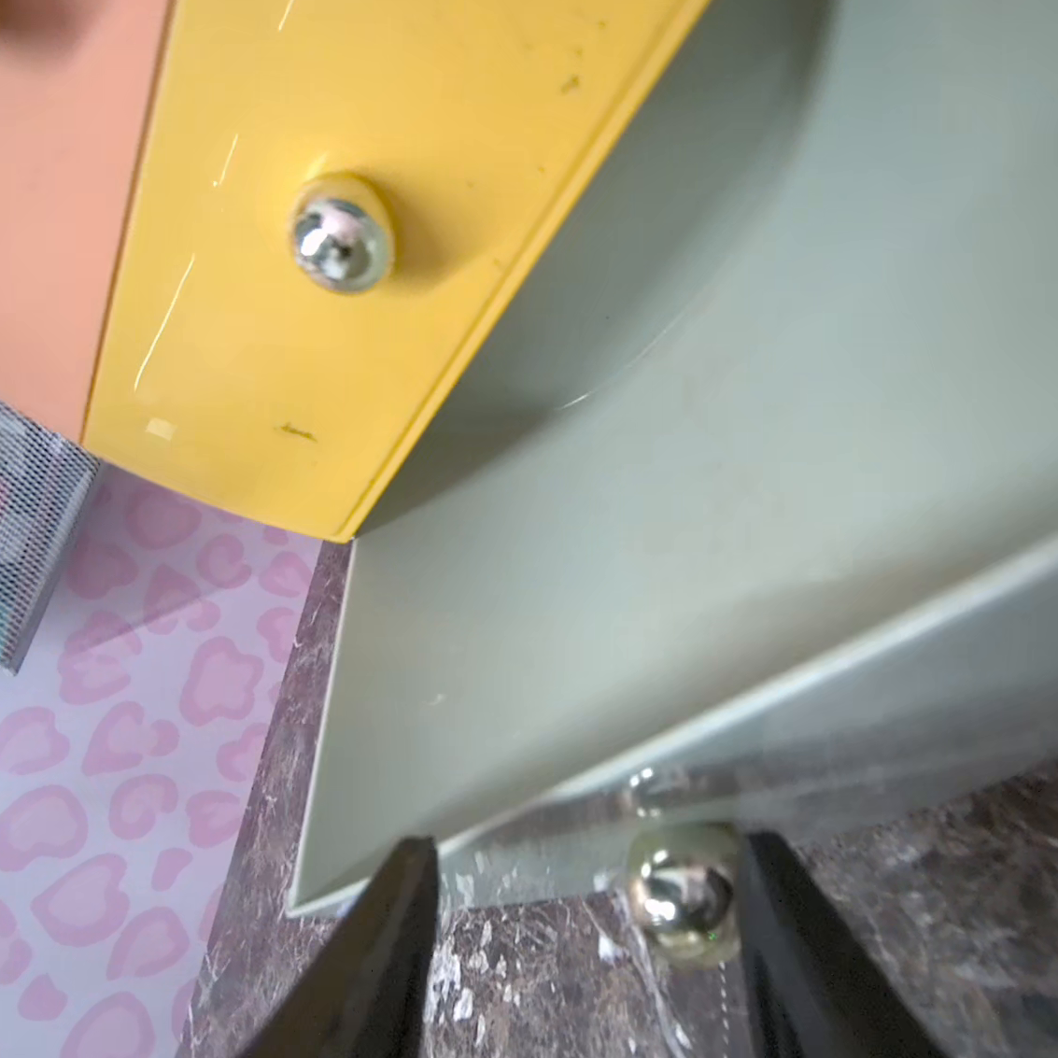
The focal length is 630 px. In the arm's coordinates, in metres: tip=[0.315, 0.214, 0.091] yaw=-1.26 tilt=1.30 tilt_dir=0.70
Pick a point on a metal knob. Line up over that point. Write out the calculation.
Metal knob: at (685, 892)
Spot straight below the gripper: (668, 886)
Error right in the picture ≈ 0.002 m
Error up in the picture ≈ -0.002 m
Picture right, in the arm's axes = (cos(yaw), sin(yaw)) = (cos(-1.26), sin(-1.26)) = (0.306, -0.952)
Picture up, in the arm's axes = (-sin(yaw), cos(yaw)) = (0.952, 0.306)
Move = error right × picture right + error up × picture up = 0.002 × (0.306, -0.952) + (-0.002) × (0.952, 0.306) = (-0.001, -0.003) m
Goal = tip + move = (0.315, 0.214) + (-0.001, -0.003) = (0.314, 0.211) m
Length of the move = √((-0.001)² + (-0.003)²) = 0.003 m
Lined up before the move (within 0.02 m)? 0.003 < 0.02, so yes
